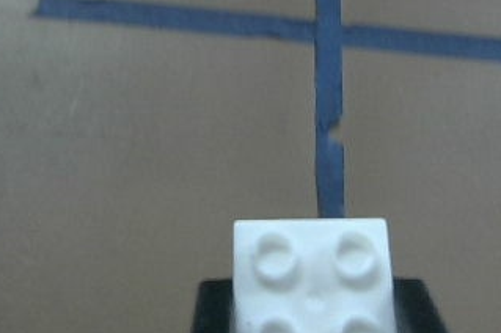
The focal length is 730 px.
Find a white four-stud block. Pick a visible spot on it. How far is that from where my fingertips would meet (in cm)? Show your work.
Where the fingertips would meet: at (312, 327), depth ~ 16.0 cm
White four-stud block: at (314, 325), depth ~ 14.4 cm
Forward = object depth - fingertip depth = 14.4 - 16.0 = -1.6 cm
Right of the fingertips ~ -0.1 cm
Down from the fingertips ~ -0.6 cm
Straight-line distance = sqrt(forward**2 + right**2 + down**2) = sqrt((-1.6)**2 + (-0.1)**2 + (-0.6)**2) = 1.7 cm
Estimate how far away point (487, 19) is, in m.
0.28
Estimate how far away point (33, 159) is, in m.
0.23
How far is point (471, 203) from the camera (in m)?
0.24
